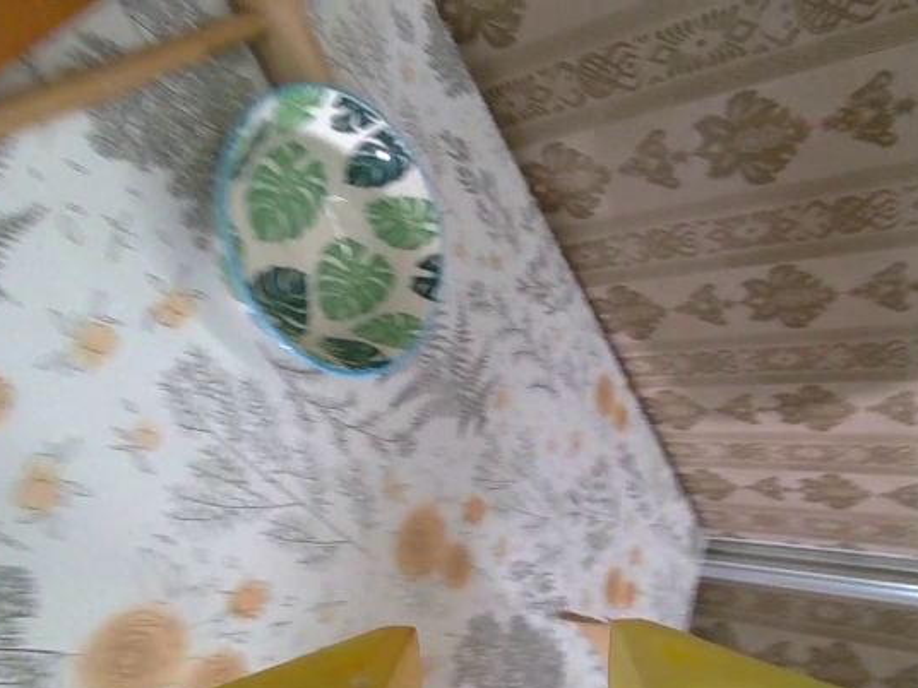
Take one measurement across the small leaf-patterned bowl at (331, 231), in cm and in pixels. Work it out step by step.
Actual size: about 11.8 cm
Opposite edges: (319, 84), (338, 371)
Apparent size = sqrt((338 - 319)^2 + (371 - 84)^2) = 288 px
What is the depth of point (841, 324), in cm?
52.6
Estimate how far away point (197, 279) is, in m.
0.29
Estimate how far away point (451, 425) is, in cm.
43.1
